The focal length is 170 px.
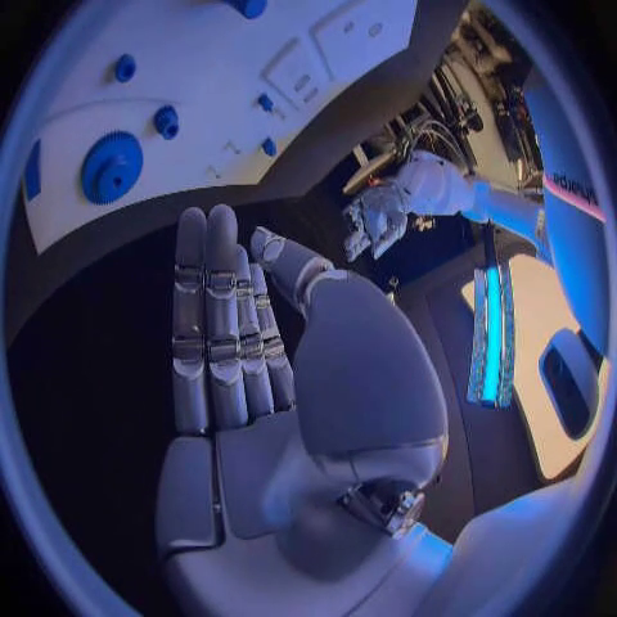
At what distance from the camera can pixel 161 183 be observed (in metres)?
0.15

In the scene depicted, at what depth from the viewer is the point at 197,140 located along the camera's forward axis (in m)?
0.14

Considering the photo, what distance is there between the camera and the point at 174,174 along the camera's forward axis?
15.5 centimetres
